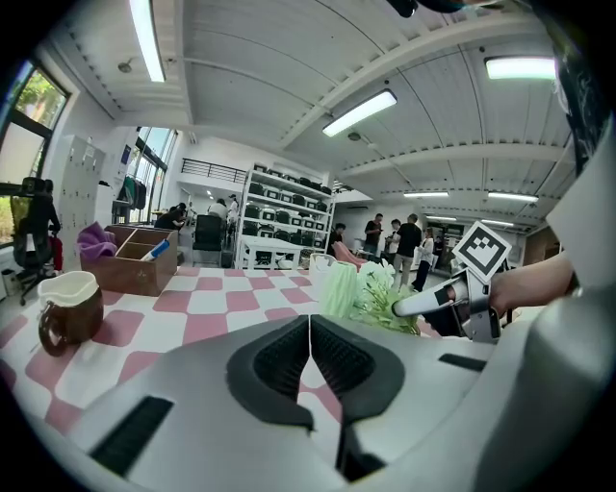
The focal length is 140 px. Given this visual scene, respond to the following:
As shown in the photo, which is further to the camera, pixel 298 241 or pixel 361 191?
pixel 361 191

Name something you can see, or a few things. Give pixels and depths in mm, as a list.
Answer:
- vase (340, 288): 203 mm

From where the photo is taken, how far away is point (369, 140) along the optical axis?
201.2cm

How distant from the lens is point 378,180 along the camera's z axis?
3.90m

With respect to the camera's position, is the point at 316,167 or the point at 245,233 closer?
the point at 245,233

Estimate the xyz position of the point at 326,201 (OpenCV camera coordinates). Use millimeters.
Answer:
(490, -1141, 3640)

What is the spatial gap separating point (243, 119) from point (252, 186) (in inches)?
55.92

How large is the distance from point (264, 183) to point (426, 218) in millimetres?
6200

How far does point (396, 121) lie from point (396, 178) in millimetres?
2172

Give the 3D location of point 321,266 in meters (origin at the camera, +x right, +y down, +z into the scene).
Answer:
(0.042, 0.064, 0.426)

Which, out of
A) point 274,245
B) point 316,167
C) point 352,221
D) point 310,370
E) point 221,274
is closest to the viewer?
point 310,370

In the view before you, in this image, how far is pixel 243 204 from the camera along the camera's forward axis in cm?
230.7

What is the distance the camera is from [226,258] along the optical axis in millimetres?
2584

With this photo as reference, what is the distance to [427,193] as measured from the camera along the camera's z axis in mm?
2995

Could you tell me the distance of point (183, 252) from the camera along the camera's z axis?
7.625 feet

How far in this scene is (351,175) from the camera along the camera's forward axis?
3.70 meters

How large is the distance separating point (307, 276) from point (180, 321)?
409 millimetres

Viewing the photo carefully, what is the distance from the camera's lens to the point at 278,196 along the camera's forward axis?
106.64 inches
